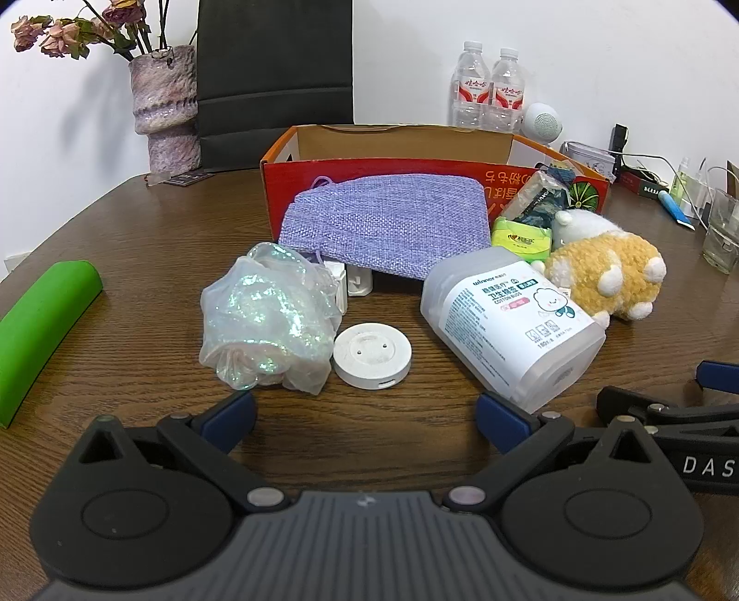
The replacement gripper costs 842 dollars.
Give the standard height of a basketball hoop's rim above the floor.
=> 10 feet (about 3.05 metres)
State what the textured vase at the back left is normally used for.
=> Holding flowers
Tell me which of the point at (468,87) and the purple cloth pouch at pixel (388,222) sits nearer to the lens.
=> purple cloth pouch at pixel (388,222)
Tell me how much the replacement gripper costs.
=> The replacement gripper costs 842 dollars.
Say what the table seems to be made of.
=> The table seems to be made of dark brown wood.
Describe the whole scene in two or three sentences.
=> A black gripper with two blue-tipped fingers reaches over a dark wooden table. On the table are a shiny crumpled plastic bag, a round white disc, a clear tub with a white label, a purple cloth pouch, a plush toy and an open red box. Behind them are a black chair back, a vase of flowers and two water bottles against a white wall.
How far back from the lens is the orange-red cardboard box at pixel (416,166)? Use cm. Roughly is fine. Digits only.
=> 25
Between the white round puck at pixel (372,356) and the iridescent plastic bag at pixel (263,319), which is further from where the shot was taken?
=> white round puck
